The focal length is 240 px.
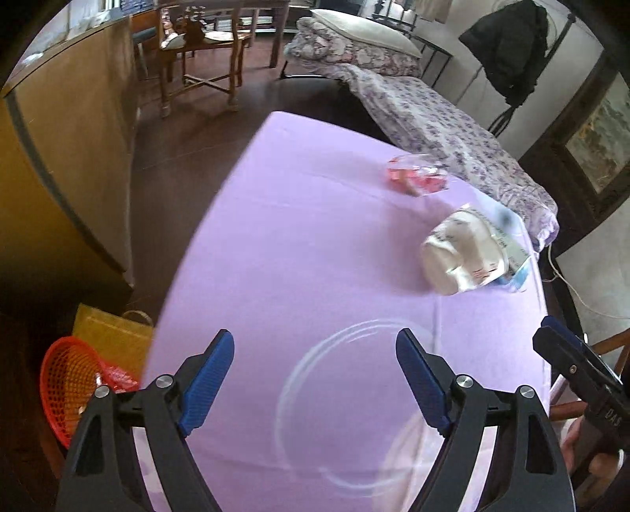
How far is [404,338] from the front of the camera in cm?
10.3

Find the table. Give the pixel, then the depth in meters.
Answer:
(299, 252), 0.197 meters

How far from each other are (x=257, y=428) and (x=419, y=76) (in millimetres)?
1849

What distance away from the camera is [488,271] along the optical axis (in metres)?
0.192

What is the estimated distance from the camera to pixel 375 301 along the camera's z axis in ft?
0.631

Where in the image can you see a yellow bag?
(110, 335)

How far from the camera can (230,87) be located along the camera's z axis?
0.924 m

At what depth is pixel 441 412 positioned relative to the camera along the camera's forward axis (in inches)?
2.43

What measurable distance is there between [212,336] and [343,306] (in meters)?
0.100

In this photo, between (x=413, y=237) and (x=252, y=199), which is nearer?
(x=252, y=199)

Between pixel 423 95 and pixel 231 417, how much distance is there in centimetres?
157.8

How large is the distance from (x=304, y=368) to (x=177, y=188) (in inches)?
34.83

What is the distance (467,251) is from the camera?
20.2cm

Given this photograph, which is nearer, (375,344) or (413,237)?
(375,344)

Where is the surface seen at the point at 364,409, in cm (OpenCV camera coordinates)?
(3.6, 10.3, 15.2)

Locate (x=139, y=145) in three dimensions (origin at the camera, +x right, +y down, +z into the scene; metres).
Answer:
(-0.859, -0.597, 0.831)

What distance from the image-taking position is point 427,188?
0.238m

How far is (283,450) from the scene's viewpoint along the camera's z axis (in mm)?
128

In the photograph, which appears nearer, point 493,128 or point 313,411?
point 313,411
